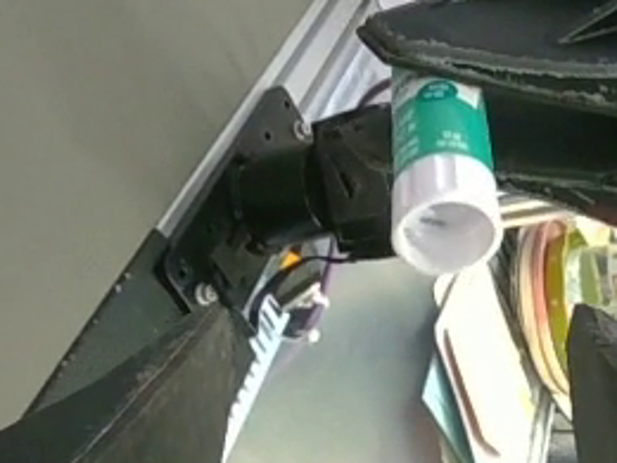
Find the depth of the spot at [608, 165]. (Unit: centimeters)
Its depth is about 19.2 centimeters.
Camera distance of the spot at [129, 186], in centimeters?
I'd say 53.3 centimeters.
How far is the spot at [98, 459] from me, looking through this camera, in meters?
0.089 meters or so.
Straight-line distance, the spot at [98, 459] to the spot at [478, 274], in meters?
About 0.865 meters apart.
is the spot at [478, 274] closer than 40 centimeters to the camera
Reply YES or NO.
NO.
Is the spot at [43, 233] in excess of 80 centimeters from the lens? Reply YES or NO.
NO.
